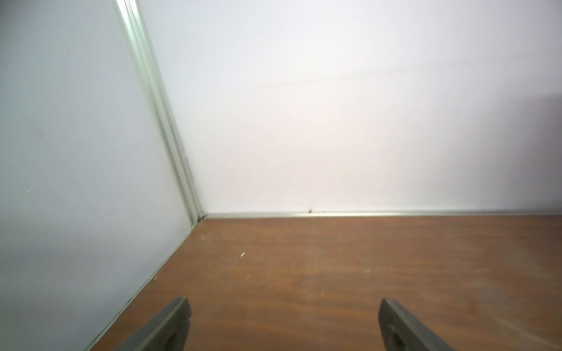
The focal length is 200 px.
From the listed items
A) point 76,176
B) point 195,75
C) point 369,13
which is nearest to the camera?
point 76,176

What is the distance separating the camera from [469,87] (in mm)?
382

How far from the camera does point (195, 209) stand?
0.531 m

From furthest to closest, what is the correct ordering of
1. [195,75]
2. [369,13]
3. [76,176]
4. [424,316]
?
1. [195,75]
2. [369,13]
3. [76,176]
4. [424,316]

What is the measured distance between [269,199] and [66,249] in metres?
0.377

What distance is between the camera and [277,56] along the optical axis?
413mm

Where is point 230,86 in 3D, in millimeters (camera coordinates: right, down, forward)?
(-111, -190, 448)

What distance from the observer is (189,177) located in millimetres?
512

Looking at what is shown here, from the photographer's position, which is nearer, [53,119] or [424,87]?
[53,119]

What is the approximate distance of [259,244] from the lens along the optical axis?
40.8cm

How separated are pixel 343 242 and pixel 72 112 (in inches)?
18.95

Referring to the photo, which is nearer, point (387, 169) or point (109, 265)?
point (109, 265)

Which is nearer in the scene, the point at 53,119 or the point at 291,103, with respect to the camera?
the point at 53,119

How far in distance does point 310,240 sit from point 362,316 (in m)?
0.155

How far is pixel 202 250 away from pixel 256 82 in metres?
0.362

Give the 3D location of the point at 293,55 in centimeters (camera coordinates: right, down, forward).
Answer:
(2.9, -23.4, 40.9)

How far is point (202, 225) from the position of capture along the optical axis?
48.8 centimetres

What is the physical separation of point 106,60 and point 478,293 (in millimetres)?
657

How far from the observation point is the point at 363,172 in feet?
1.562

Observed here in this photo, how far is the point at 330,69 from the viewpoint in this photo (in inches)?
16.05

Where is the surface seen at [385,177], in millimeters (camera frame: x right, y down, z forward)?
(254, 6, 473)

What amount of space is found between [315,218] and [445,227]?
9.89 inches

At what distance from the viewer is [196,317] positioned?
0.288 metres
